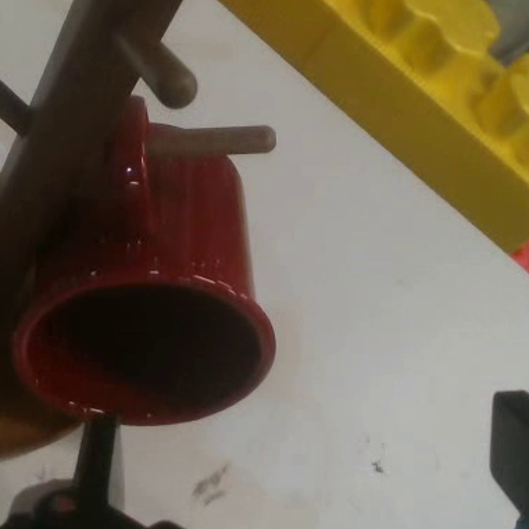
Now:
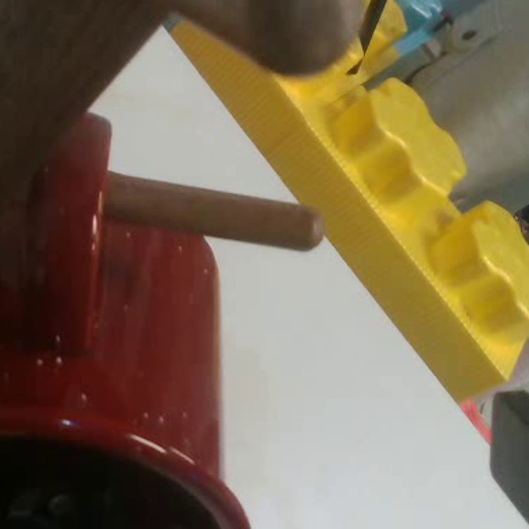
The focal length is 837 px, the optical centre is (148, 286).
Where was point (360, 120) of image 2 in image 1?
[390, 4]
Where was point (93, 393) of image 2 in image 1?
[162, 257]
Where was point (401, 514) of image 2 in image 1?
[440, 329]
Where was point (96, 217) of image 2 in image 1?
[142, 158]
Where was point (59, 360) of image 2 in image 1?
[139, 242]
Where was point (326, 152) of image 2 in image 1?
[364, 41]
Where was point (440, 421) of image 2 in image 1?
[472, 254]
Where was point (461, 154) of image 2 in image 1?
[494, 15]
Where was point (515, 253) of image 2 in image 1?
out of view
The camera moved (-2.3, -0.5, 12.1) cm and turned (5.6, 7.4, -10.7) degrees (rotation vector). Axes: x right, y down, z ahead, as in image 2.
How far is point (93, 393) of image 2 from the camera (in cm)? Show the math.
Same point in image 1: (162, 257)
Lens distortion: small
With the camera's turn undone = (162, 257) rotated by (-5.6, -7.4, 10.7) degrees = (52, 332)
Shift in y = 332 - 393 = -61 px
Pixels from centre = 332 - 286 = 46 px
Depth = (focal length * move down - pixels from centre * move ahead) / shift = (837 * (-0.5) - 46 * 12.1) / (-61) = (-418.5 - 556.6) / (-61) = -975.1 / (-61) = 16.0 cm
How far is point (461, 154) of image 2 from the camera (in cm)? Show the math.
Same point in image 1: (494, 15)
Lens distortion: small
With the camera's turn undone = (494, 15) rotated by (-5.6, -7.4, 10.7) degrees = (401, 167)
Shift in x = 401 - 461 = -60 px
Pixels from centre = 401 - 148 = 253 px
Depth = (focal length * move right - pixels from centre * move ahead) / shift = (837 * (-2.3) - 253 * 12.1) / (-60) = (-1925.1 - 3061.3) / (-60) = -4986.4 / (-60) = 83.1 cm
